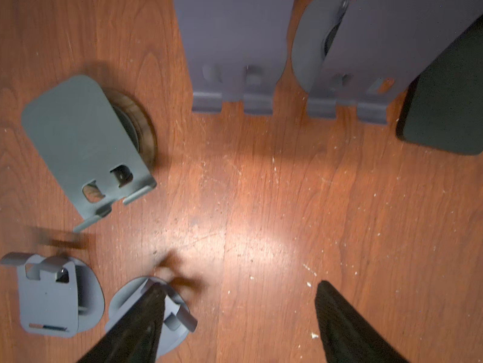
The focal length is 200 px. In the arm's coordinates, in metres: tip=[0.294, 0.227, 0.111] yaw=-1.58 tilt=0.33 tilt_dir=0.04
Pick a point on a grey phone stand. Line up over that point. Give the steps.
Grey phone stand: pixel (61, 301)
Where the gripper would land: (244, 220)
Error right in the picture ≈ -0.174 m
Error up in the picture ≈ -0.072 m
Picture right, in the arm's axes = (cos(yaw), sin(yaw)) = (cos(-1.58), sin(-1.58)) = (-0.009, -1.000)
Picture up, in the arm's axes = (-sin(yaw), cos(yaw)) = (1.000, -0.009)
Move = error right × picture right + error up × picture up = -0.174 × (-0.009, -1.000) + (-0.072) × (1.000, -0.009) = (-0.070, 0.175) m
Goal = tip + move = (0.294, 0.227) + (-0.070, 0.175) = (0.224, 0.402) m
Length of the move = √((-0.070)² + 0.175²) = 0.188 m
Lined up to begin with (within 0.02 m)? 0.188 ≥ 0.02, so no
